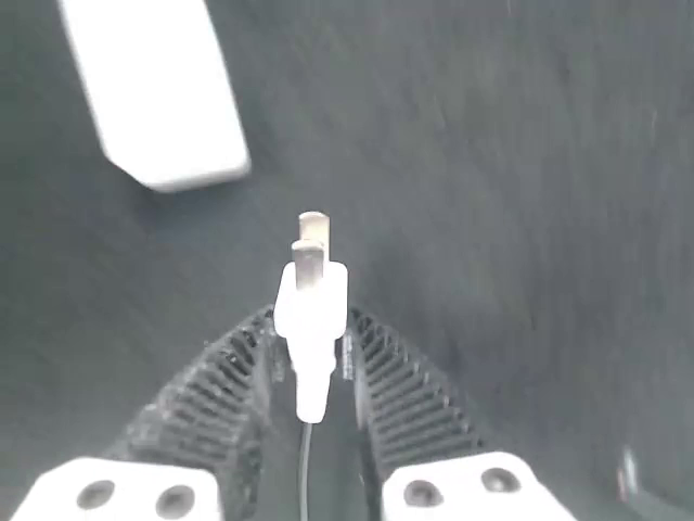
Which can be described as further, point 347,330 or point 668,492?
point 668,492

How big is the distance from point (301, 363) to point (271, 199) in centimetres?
5.3

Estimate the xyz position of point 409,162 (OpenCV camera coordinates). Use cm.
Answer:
(2.1, -2.8, 15.2)

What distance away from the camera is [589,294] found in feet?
0.551

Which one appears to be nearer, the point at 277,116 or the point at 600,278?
the point at 277,116

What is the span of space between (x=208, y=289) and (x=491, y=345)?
95 millimetres

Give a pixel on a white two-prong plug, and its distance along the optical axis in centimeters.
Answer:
(311, 309), 11.4 centimeters

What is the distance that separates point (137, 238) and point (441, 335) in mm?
100

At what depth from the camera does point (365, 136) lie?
149 mm

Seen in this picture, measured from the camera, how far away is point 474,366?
0.547 feet

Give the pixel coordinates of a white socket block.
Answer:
(153,88)

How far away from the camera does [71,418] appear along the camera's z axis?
151mm

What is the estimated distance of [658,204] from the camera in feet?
0.544

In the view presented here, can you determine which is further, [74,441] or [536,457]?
[536,457]

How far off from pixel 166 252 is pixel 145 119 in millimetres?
38

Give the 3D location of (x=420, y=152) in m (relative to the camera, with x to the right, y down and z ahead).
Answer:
(0.024, -0.031, 0.152)

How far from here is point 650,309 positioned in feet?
0.565

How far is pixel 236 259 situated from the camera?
150 millimetres

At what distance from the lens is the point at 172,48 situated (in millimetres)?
137
